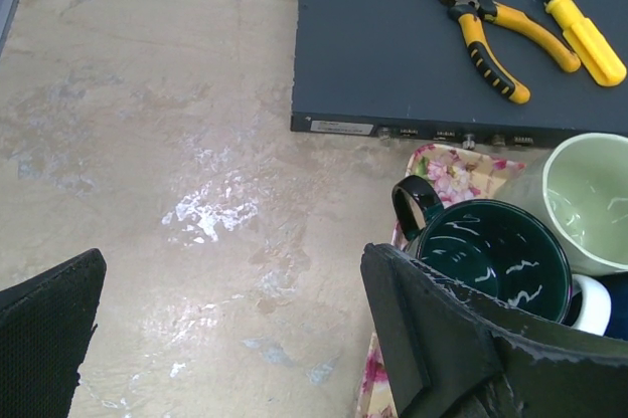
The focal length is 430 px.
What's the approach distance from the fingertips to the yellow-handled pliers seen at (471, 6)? 10.1 inches.
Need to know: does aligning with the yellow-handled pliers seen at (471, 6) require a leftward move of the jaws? No.
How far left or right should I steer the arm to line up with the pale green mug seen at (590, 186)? 9.6 inches right.
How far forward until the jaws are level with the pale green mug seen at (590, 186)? 4.8 inches.
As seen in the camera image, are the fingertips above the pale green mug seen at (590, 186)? No.
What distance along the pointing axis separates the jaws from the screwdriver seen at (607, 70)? 7.8 inches.
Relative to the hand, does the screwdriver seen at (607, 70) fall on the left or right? Right.
